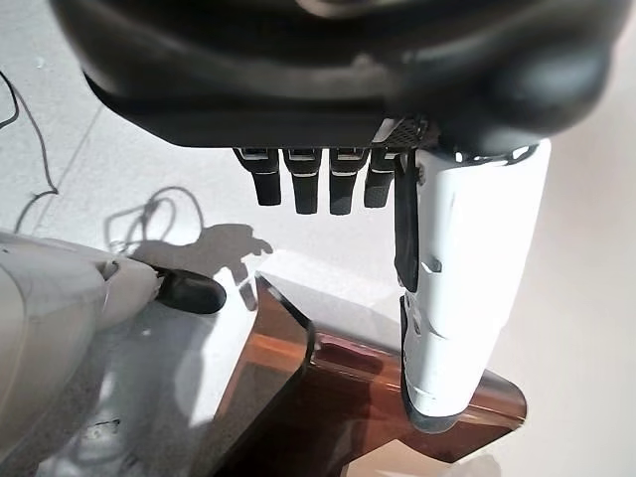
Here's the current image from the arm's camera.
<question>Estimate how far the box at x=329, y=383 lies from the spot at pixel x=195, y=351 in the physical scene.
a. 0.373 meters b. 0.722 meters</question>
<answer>a</answer>
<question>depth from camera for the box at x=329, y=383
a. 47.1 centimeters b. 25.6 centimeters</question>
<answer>b</answer>
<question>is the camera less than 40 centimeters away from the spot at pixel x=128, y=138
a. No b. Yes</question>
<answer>a</answer>
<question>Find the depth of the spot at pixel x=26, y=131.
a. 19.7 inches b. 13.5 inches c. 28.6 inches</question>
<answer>a</answer>
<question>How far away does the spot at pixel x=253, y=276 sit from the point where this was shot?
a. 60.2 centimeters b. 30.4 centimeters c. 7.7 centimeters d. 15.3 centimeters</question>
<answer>a</answer>
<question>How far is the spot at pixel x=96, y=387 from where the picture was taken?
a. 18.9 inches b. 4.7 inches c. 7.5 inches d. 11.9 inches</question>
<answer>a</answer>
